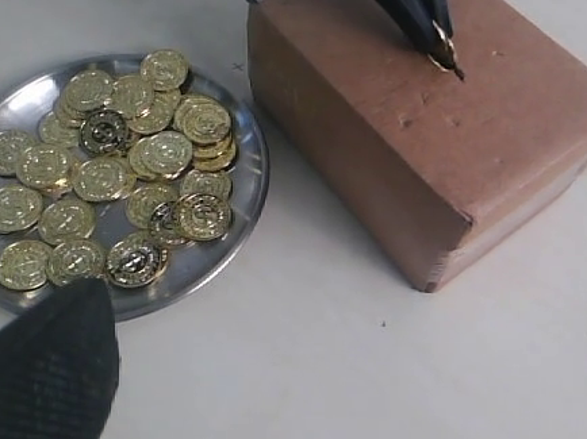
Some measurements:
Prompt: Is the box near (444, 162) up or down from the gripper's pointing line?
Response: down

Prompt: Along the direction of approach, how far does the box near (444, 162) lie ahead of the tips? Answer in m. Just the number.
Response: 0.220

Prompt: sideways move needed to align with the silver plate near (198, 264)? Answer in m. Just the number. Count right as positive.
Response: -0.089

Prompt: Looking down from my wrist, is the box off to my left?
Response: no

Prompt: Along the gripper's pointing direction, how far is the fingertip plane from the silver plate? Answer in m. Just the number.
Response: 0.262

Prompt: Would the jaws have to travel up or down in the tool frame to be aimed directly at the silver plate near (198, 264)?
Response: down

